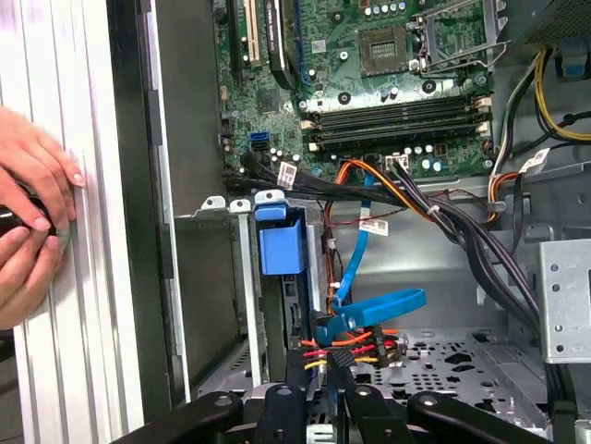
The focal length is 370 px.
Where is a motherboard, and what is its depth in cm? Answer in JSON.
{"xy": [329, 82], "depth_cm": 34.1}
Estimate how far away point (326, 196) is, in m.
0.285
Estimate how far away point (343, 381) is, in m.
0.126
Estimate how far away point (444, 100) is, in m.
0.316
